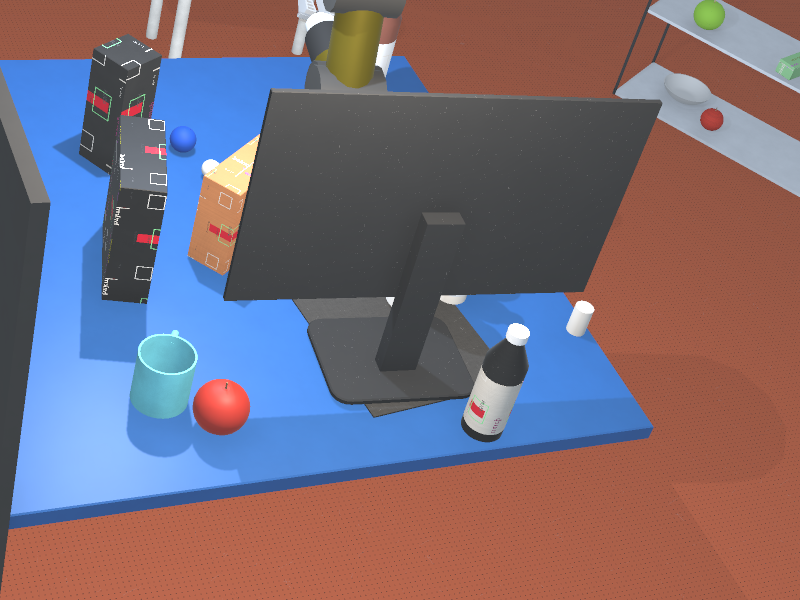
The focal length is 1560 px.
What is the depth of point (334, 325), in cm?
226.7
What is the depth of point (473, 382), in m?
2.249
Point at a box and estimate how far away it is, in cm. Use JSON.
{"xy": [134, 209], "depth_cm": 210.7}
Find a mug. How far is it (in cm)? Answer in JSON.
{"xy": [163, 375], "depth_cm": 200.8}
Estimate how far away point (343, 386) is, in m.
2.174
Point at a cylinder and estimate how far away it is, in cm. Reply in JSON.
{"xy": [580, 318], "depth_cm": 238.4}
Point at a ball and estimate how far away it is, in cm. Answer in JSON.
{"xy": [183, 139], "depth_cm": 248.7}
